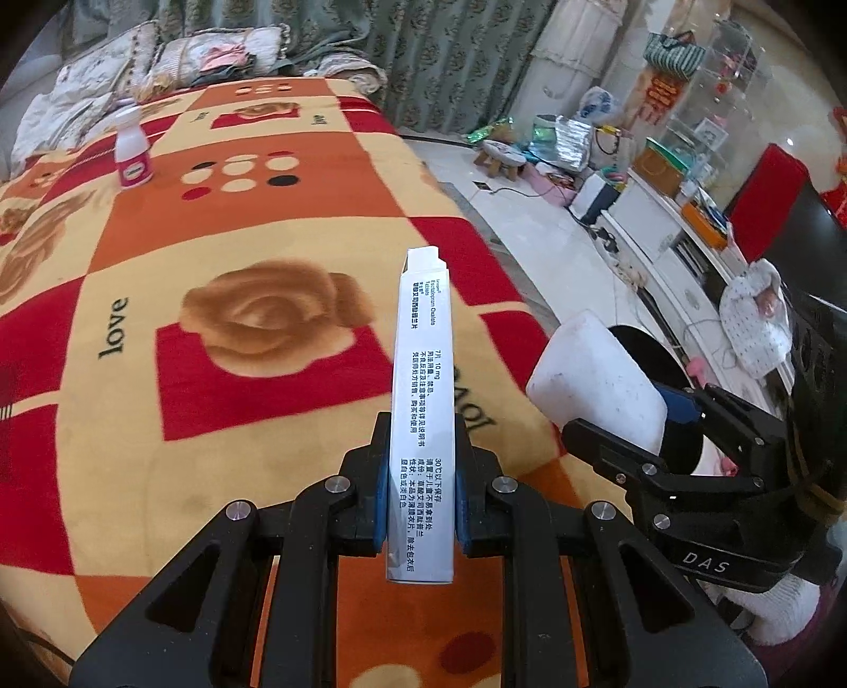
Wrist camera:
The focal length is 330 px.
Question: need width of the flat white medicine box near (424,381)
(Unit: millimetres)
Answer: 20 mm

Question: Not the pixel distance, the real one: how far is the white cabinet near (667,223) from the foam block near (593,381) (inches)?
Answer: 65 in

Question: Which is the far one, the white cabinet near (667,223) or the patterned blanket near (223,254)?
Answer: the white cabinet

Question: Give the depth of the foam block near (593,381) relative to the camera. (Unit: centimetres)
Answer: 13 cm

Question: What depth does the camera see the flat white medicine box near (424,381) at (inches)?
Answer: 4 in

